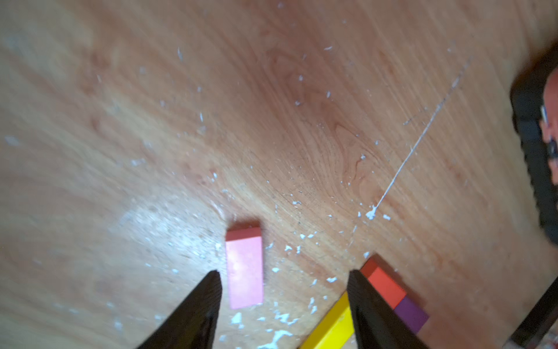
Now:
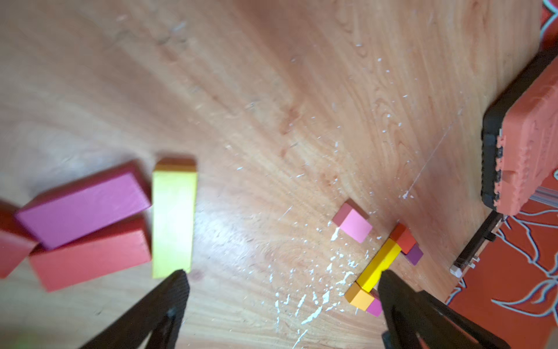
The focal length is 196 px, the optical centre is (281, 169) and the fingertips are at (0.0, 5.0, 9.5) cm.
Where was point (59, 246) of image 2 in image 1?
out of view
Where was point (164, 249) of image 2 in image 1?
out of view
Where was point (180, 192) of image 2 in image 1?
out of view
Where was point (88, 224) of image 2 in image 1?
out of view
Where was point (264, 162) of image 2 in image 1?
[59, 135]
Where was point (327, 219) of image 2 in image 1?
[213, 238]
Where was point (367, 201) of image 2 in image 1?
[290, 217]
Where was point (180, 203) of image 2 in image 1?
out of view
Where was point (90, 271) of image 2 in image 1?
out of view
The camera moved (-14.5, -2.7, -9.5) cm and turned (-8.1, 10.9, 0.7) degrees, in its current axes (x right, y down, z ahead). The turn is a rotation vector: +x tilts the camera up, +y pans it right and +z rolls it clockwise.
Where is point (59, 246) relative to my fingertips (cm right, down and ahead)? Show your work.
Same point in image 1: out of view, so can't triangulate
Depth ≈ 12.8 cm
Right of the camera ≈ -14.6 cm
Down from the camera ≈ 4.7 cm
From the fingertips = (right, down, depth) - fingertips = (-14.6, 4.7, 12.8) - (0.0, 5.0, 9.5) = (-14.6, -0.3, 3.3) cm
Between the fingers? no
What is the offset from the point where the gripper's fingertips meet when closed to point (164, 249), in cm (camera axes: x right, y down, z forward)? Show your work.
Same point in image 1: out of view, so can't triangulate
Depth ≈ 15.6 cm
Right of the camera ≈ -9.4 cm
Down from the camera ≈ 6.0 cm
From the fingertips = (right, down, depth) - fingertips = (-9.4, 6.0, 15.6) - (0.0, 5.0, 9.5) = (-9.4, 1.0, 6.1) cm
Between the fingers? no
